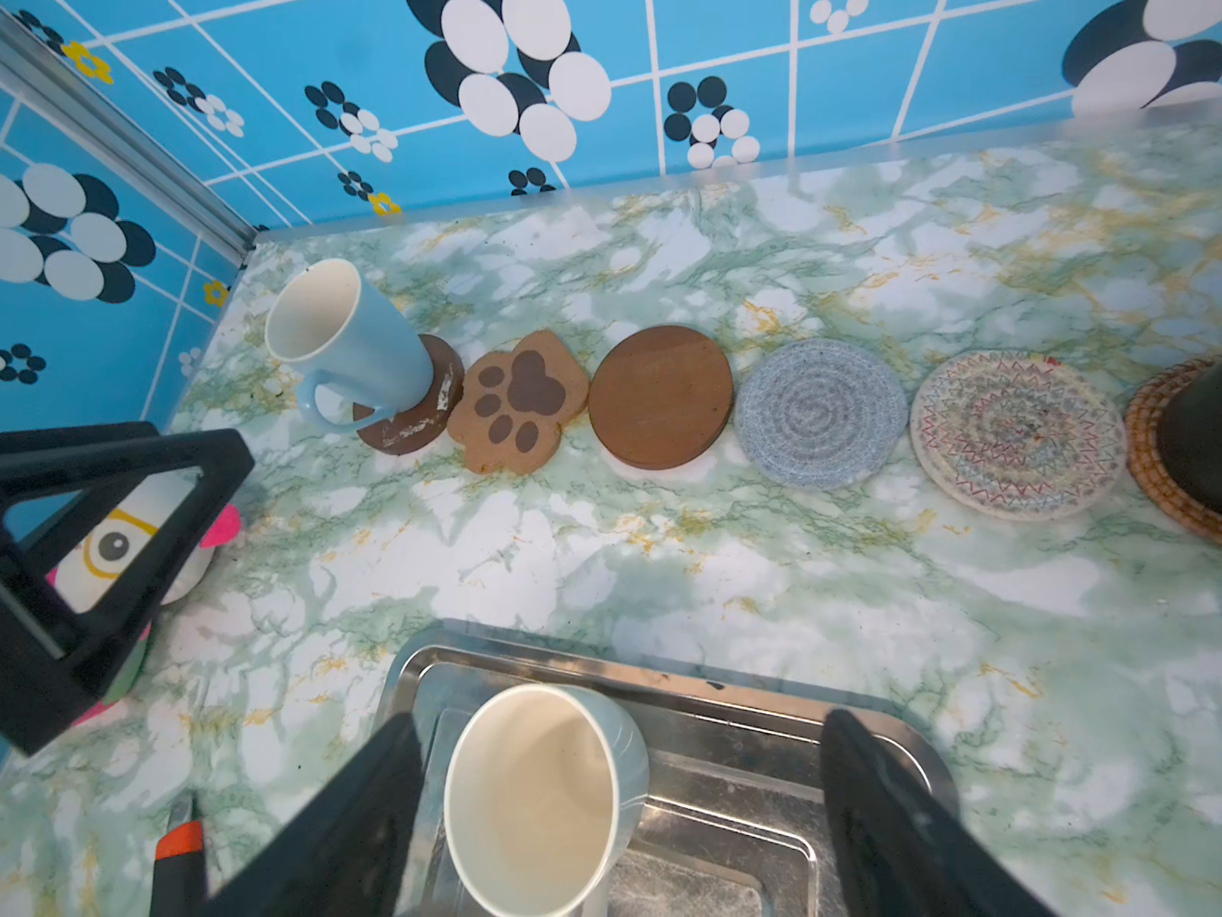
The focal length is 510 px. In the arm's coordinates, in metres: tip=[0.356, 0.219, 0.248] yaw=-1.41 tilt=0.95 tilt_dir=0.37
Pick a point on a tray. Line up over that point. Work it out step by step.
Tray: at (717, 690)
Where the gripper would land: (718, 729)
Offset right in the picture ≈ 0.002 m
Offset up in the picture ≈ 0.019 m
Picture right, in the arm's axes = (cos(yaw), sin(yaw)) = (cos(-1.41), sin(-1.41)) = (0.160, -0.987)
Picture up, in the arm's axes = (-sin(yaw), cos(yaw)) = (0.987, 0.160)
Move = offset right · picture right + offset up · picture up = 0.002 · (0.160, -0.987) + 0.019 · (0.987, 0.160) = (0.019, 0.001) m
New position = tip + move = (0.356, 0.219) + (0.019, 0.001) = (0.375, 0.220) m
Length of the move = √(0.019² + 0.001²) = 0.019 m
Lined up before the move (within 0.02 m)? 0.019 < 0.02, so yes
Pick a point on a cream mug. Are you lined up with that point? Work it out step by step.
Cream mug: at (534, 793)
Where the gripper would land: (718, 729)
Offset right in the picture ≈ -0.097 m
Offset up in the picture ≈ -0.030 m
Picture right, in the arm's axes = (cos(yaw), sin(yaw)) = (cos(-1.41), sin(-1.41)) = (0.160, -0.987)
Picture up, in the arm's axes = (-sin(yaw), cos(yaw)) = (0.987, 0.160)
Move = offset right · picture right + offset up · picture up = -0.097 · (0.160, -0.987) + (-0.030) · (0.987, 0.160) = (-0.045, 0.091) m
New position = tip + move = (0.356, 0.219) + (-0.045, 0.091) = (0.311, 0.310) m
Length of the move = √((-0.045)² + 0.091²) = 0.102 m
Lined up (within 0.02 m)? 0.102 ≥ 0.02, so no
